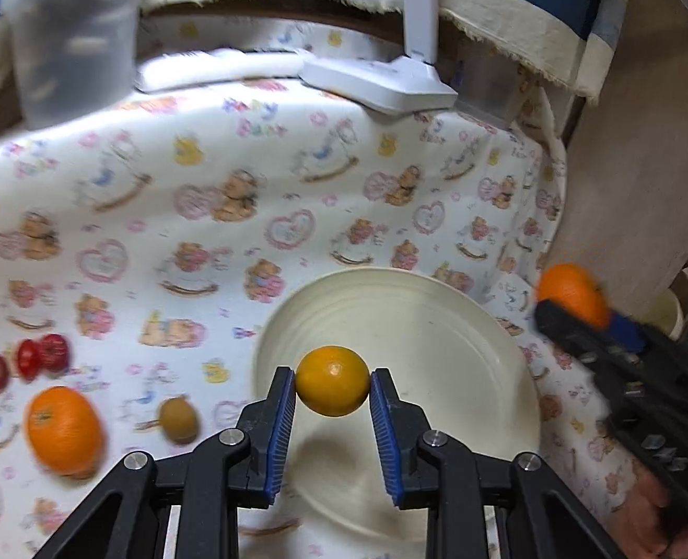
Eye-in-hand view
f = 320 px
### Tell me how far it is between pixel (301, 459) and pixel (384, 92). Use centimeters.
21.6 cm.

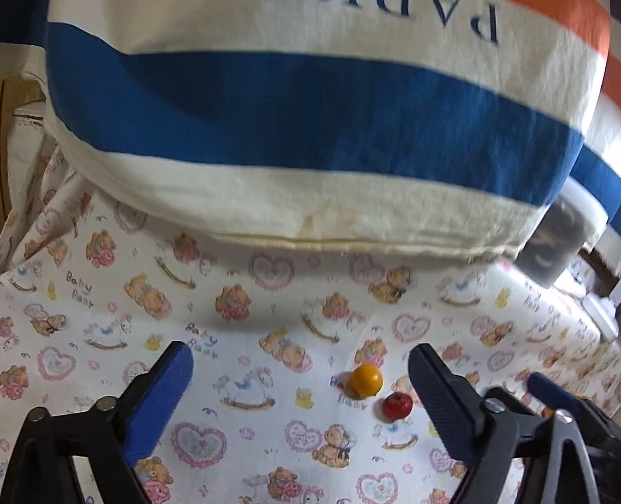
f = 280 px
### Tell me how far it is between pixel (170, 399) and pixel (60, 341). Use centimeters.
17.6 cm.

